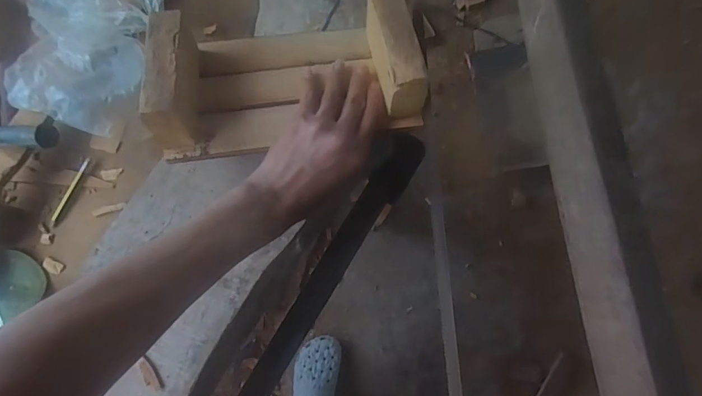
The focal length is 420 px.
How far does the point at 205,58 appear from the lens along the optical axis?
0.45 m

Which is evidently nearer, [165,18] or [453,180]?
[165,18]

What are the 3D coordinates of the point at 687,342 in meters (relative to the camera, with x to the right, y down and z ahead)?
(0.984, 0.426, 1.255)

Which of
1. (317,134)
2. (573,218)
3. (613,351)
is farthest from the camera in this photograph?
(317,134)

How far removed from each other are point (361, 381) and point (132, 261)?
0.95 m

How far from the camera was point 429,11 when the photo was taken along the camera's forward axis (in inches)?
49.29

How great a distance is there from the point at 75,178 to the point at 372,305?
0.81 metres

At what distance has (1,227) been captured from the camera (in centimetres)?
50.8

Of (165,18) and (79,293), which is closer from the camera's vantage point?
(79,293)

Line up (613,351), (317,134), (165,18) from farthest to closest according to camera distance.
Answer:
(165,18) > (317,134) > (613,351)

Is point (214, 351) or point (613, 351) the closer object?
point (613, 351)

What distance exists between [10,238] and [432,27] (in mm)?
1116

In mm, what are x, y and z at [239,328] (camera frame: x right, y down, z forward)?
(-119, 139, 444)

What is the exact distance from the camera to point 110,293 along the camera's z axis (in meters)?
0.28

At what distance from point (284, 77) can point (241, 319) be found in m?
0.26

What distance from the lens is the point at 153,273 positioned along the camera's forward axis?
0.984 feet

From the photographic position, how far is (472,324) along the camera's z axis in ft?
3.86

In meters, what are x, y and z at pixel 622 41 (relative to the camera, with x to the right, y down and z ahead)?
(0.794, -0.456, 1.280)

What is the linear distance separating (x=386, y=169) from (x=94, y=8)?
0.38m

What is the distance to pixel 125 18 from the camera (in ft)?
1.53

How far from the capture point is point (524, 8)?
272 mm

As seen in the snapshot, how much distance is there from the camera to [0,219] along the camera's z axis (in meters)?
0.50

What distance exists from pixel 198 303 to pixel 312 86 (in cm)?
24.7
